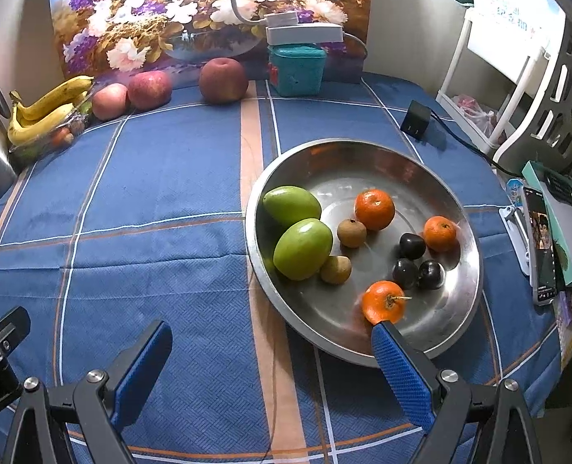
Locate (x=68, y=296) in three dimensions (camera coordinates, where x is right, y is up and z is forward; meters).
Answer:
(-0.217, -0.059, 0.177)

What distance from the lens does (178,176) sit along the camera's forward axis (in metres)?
0.264

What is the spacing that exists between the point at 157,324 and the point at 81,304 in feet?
0.540

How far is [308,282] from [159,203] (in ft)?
0.566

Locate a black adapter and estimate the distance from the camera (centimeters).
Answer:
(416, 119), 32.1 centimeters

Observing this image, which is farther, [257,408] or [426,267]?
[426,267]

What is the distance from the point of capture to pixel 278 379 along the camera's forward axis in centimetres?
16.4

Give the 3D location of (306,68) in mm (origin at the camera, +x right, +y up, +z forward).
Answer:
(34, 253, 332)

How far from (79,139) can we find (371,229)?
0.470m

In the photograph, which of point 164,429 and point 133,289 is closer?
point 164,429

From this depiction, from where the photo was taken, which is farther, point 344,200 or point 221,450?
point 344,200

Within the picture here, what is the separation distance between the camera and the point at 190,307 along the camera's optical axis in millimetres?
189

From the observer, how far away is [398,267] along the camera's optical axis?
0.664 feet

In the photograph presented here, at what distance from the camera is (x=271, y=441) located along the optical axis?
136mm

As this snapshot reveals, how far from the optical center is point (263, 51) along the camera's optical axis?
367 millimetres

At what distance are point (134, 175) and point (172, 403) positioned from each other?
0.827ft

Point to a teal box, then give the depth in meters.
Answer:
[296,69], 0.330 meters

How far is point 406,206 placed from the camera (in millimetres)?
263

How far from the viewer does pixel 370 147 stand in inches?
10.54

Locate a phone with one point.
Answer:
(542, 244)

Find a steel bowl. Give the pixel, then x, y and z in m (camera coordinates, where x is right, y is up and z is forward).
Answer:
[353, 154], at (0.077, 0.088, 0.271)
